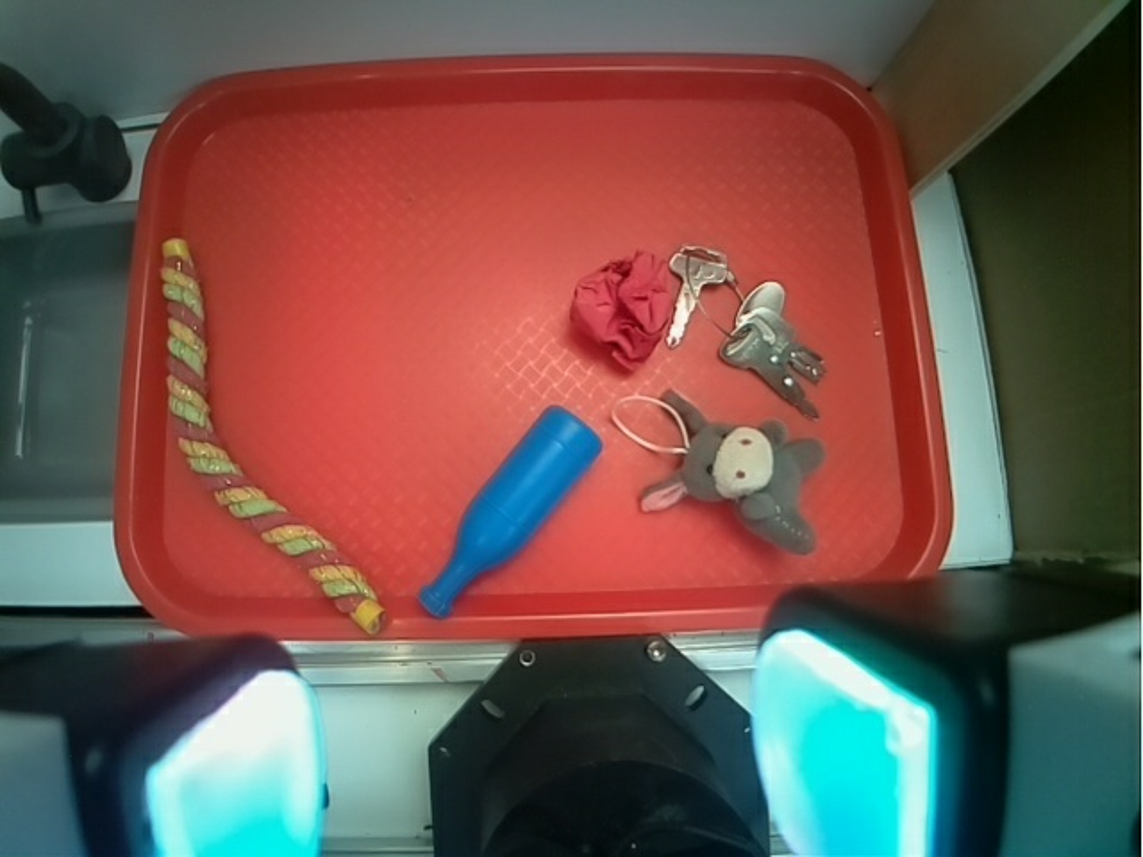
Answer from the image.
Before the grasp: does the tray fit within a 20cm grip aperture?
A: Yes B: No
Answer:
B
What is the depth value of the tray?
A: 30.5cm B: 15.3cm C: 61.0cm
Answer:
A
